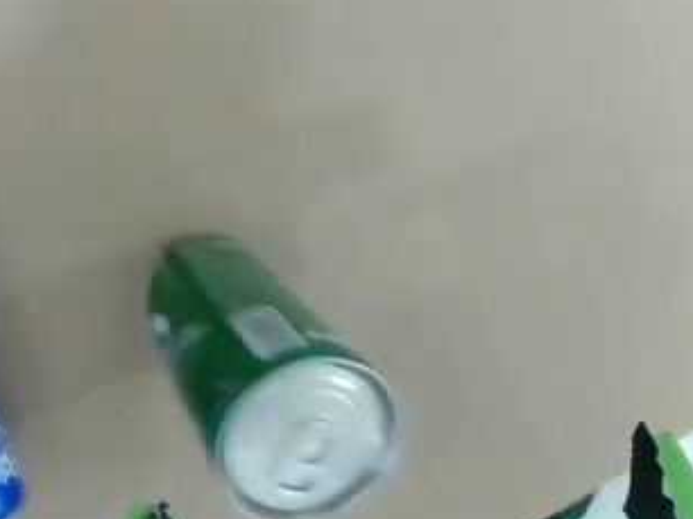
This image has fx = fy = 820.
**Question:** Tell me the distance between the camera and the green can. Answer in cm. Leave out the unit.
**Answer:** 21.3

**Question:** Could you tell me the width of the green can? Answer in cm. Leave out the unit.
**Answer:** 4.5

